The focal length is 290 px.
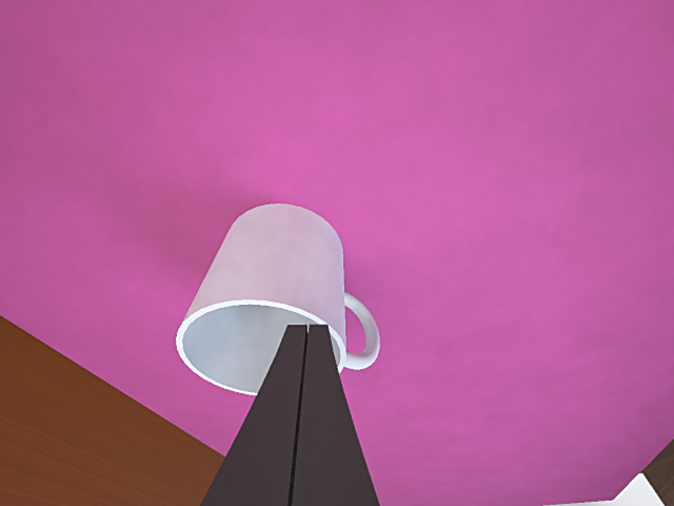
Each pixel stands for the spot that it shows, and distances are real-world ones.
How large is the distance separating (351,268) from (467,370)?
0.207m

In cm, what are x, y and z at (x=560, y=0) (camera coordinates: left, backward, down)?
(-10.4, -13.7, -11.7)

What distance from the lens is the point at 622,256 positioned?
23.2cm

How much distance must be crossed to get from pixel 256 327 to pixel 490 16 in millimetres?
230

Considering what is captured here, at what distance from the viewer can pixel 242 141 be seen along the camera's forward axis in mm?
176

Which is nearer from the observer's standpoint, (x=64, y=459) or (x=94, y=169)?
(x=94, y=169)

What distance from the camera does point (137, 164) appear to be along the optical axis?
0.185 metres

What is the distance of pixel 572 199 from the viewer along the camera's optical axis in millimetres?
201

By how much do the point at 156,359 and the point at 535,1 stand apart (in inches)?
16.34

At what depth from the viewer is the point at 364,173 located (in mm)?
189

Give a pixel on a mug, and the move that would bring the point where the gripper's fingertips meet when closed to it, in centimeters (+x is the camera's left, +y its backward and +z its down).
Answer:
(274,274), offset (2.1, -3.8, -2.0)

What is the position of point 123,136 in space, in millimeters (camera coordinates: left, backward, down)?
(126, -174, -69)

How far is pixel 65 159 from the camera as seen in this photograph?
18.3 cm

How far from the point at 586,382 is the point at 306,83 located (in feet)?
1.459

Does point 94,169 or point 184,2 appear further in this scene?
point 94,169

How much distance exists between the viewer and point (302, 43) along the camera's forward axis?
5.78 inches

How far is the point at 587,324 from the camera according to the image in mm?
285

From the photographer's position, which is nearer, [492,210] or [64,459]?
[492,210]
